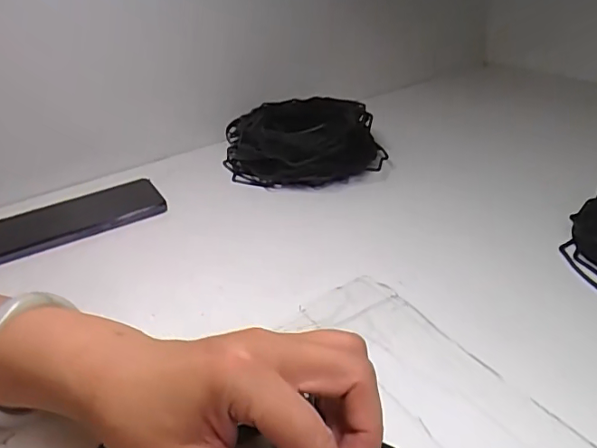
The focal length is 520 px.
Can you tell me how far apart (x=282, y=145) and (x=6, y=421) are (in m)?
0.325

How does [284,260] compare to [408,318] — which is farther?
[284,260]

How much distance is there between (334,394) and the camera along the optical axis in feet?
0.726

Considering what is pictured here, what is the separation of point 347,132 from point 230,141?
0.450 feet

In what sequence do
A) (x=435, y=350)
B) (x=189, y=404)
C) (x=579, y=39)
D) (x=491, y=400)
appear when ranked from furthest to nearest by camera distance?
1. (x=579, y=39)
2. (x=435, y=350)
3. (x=491, y=400)
4. (x=189, y=404)

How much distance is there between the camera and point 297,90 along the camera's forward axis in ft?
1.975

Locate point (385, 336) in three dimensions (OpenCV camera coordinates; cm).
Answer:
(5.6, 7.2, 33.0)

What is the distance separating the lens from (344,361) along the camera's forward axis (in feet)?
0.736

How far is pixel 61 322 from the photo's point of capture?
0.265m

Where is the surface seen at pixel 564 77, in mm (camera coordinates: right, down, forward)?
(423, -234, 823)

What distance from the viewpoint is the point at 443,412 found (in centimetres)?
27.3

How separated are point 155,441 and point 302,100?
1.613 ft

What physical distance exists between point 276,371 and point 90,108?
0.436 m

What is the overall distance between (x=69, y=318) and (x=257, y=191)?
10.80 inches

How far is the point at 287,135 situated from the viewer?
0.528m

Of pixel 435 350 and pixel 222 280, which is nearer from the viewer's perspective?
pixel 435 350

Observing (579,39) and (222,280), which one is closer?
(222,280)

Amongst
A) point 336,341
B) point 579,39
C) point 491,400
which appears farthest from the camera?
point 579,39

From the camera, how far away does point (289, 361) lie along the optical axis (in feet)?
0.715

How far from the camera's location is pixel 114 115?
53.7cm

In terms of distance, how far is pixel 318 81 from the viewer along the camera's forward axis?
0.531 m

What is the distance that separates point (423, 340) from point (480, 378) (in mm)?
43

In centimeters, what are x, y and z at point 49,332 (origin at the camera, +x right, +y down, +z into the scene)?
(-12.4, 5.4, 25.7)
